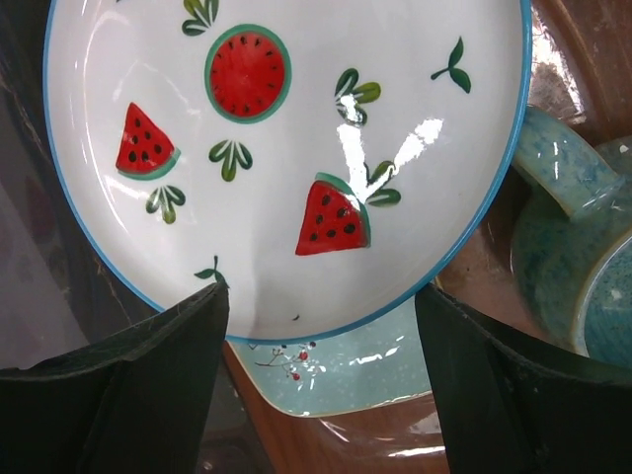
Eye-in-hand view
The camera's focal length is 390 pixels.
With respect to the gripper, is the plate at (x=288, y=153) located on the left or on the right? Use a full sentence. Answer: Horizontally, the plate at (x=288, y=153) is offset from the gripper to the left.
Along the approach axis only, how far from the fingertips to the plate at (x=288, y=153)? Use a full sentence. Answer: The forward distance from the fingertips along the tool axis to the plate at (x=288, y=153) is 2.3 inches.
